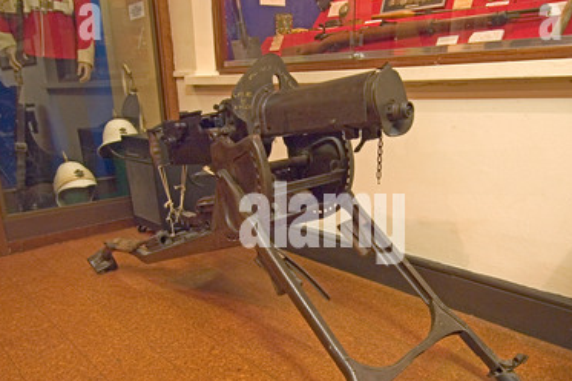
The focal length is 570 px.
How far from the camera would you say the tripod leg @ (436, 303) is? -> 1302 millimetres
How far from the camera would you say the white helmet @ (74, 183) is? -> 2311 millimetres
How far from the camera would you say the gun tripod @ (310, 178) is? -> 1317 millimetres
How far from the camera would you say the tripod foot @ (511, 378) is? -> 1244 millimetres
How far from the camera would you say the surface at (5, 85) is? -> 2154 millimetres
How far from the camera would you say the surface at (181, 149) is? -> 1504 millimetres
